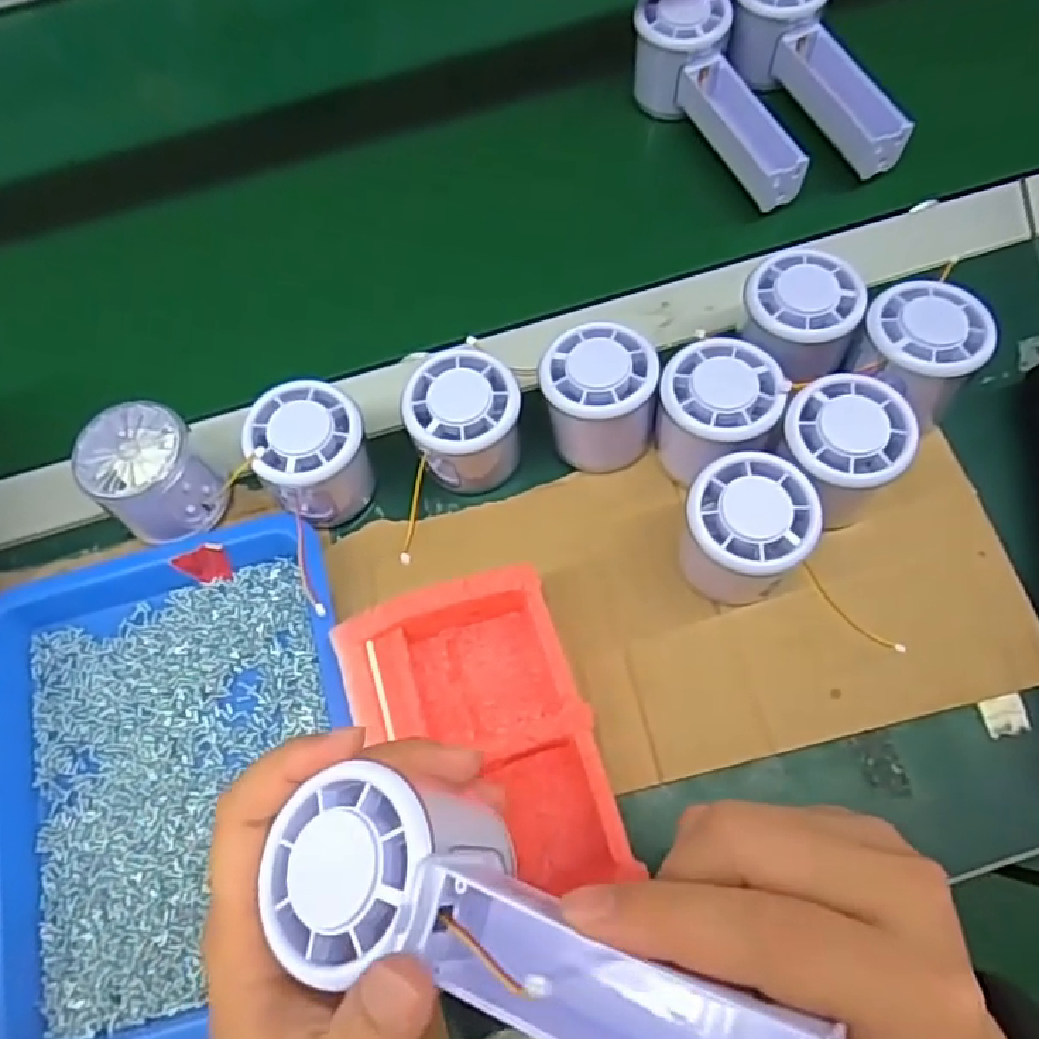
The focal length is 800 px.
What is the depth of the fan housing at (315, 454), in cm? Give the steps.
Edge pixels: (316, 379), (316, 527)
True size: about 7.6 cm
Size in the image = 527 - 379 = 148 px
Distance from the camera = focal length * true size / size in the image = 800 * 7.6 / 148 = 41.1 cm
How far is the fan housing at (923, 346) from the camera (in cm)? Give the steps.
Edge pixels: (969, 291), (890, 384)
True size: about 6.1 cm
Size in the image = sqrt((969 - 890)^2 + (384 - 291)^2) = 122 px
Distance from the camera = focal length * true size / size in the image = 800 * 6.1 / 122 = 40.0 cm
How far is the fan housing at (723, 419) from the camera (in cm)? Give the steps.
Edge pixels: (692, 343), (692, 484)
True size: about 7.0 cm
Size in the image = 484 - 343 = 141 px
Distance from the camera = focal length * true size / size in the image = 800 * 7.0 / 141 = 39.7 cm
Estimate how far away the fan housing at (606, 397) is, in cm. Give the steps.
Edge pixels: (598, 322), (598, 473)
True size: about 7.8 cm
Size in the image = 473 - 322 = 151 px
Distance from the camera = focal length * true size / size in the image = 800 * 7.8 / 151 = 41.3 cm
